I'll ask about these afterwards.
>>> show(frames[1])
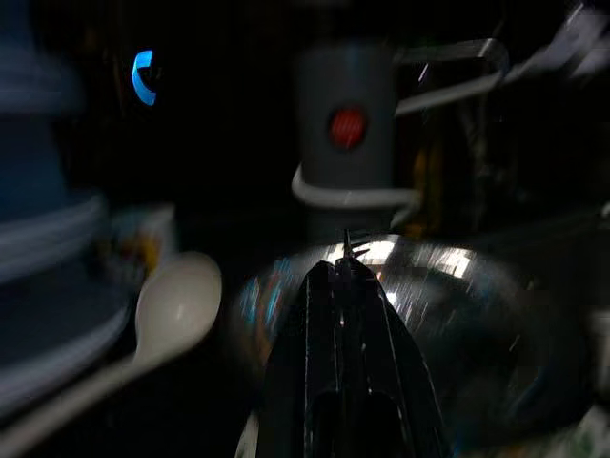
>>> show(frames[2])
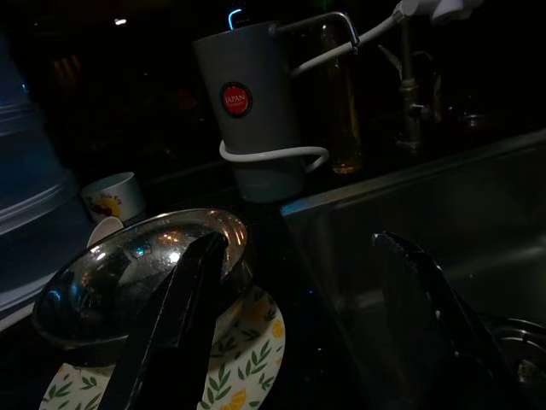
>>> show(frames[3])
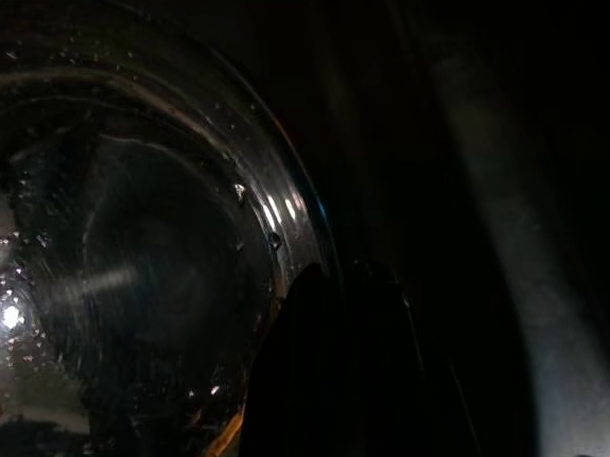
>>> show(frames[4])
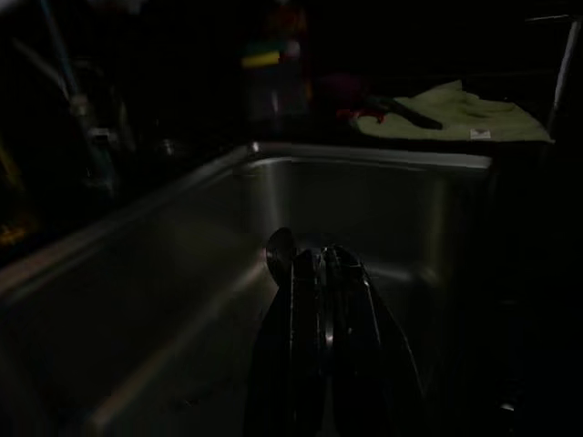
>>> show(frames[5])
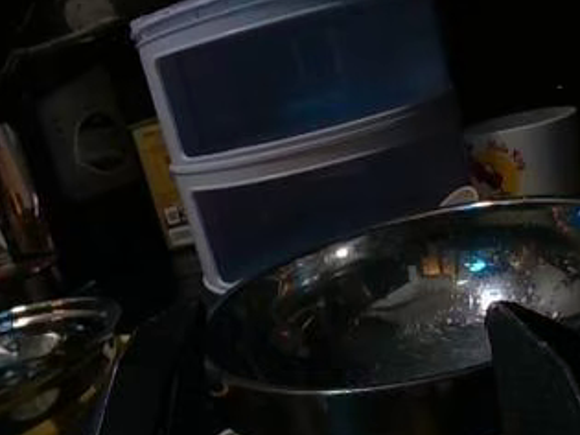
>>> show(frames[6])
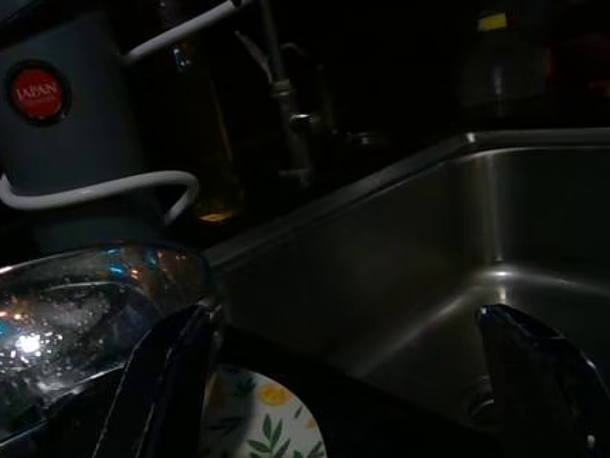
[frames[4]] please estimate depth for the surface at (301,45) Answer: Roughly 790 mm.
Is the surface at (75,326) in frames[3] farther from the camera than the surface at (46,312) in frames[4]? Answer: Nope.
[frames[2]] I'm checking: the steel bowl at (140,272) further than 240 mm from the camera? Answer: Yep.
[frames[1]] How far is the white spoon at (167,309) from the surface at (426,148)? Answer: Roughly 389 mm.
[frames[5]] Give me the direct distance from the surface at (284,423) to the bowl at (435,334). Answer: Roughly 98 mm.
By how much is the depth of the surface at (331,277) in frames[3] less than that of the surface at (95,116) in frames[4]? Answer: 360 mm.
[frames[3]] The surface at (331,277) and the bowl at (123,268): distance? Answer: Roughly 76 mm.
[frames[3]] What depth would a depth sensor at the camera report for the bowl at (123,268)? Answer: Roughly 137 mm.
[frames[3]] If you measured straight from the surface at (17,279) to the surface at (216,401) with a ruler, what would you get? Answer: Roughly 77 mm.
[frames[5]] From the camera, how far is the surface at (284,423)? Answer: Roughly 221 mm.
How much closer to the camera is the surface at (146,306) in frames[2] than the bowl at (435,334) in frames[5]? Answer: 222 mm.
